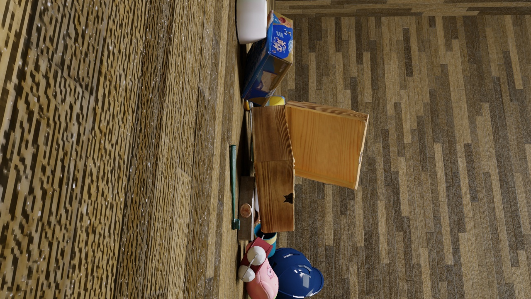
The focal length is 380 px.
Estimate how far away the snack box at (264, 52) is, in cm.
98.4
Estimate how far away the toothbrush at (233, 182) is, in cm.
80.3
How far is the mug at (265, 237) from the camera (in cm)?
140.5
